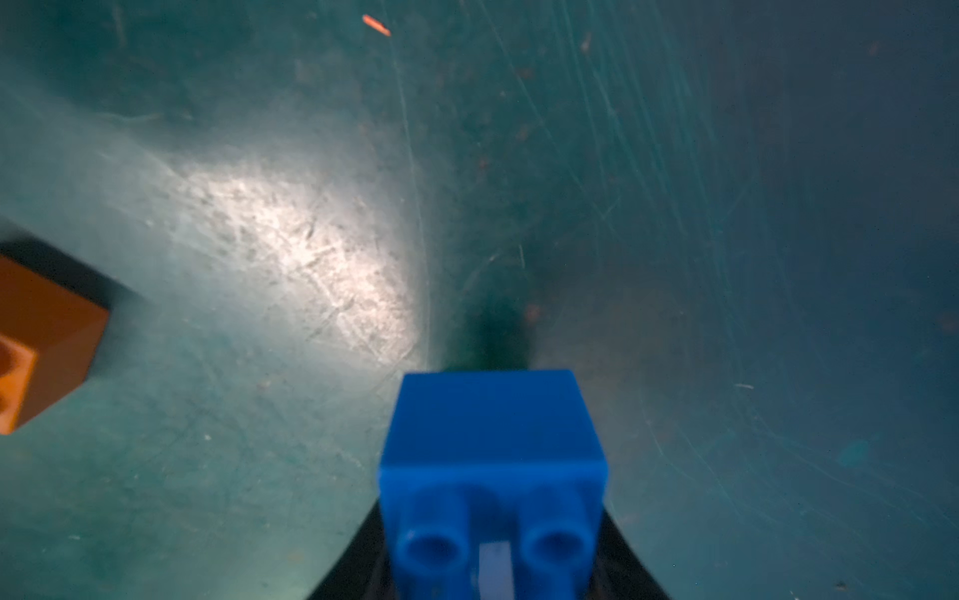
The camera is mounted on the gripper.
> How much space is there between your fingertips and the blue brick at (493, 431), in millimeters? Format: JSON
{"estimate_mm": 39}
